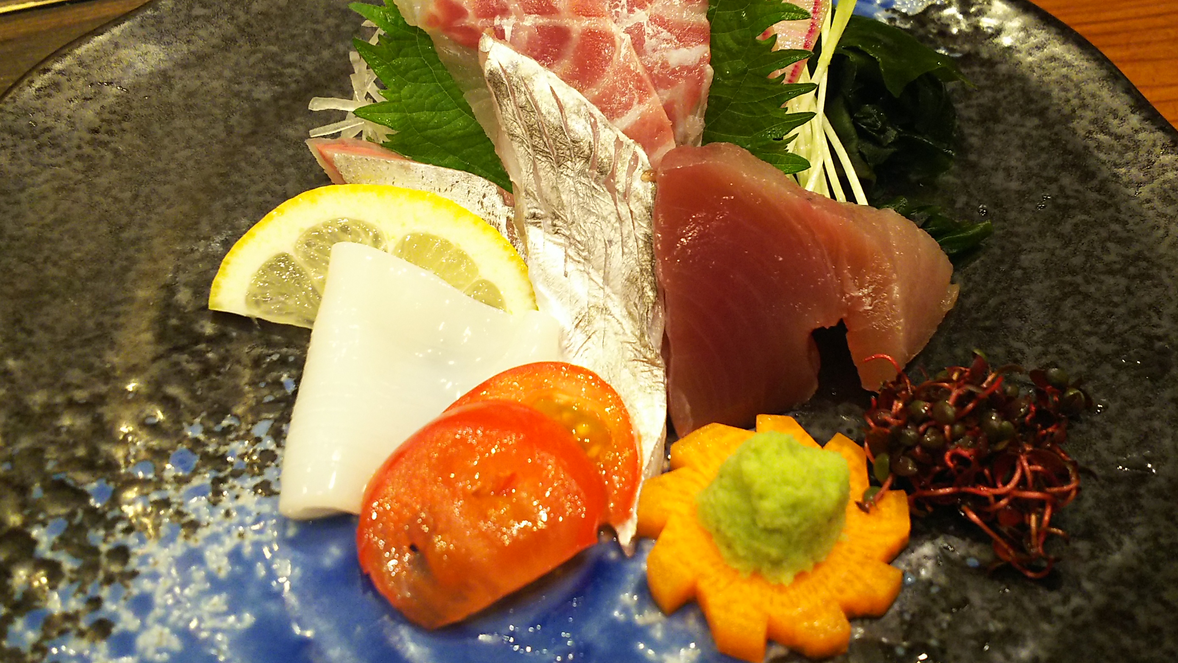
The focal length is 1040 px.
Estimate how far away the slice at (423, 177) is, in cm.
18.1
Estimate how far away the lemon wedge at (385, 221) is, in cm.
17.2
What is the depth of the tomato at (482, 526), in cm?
14.2
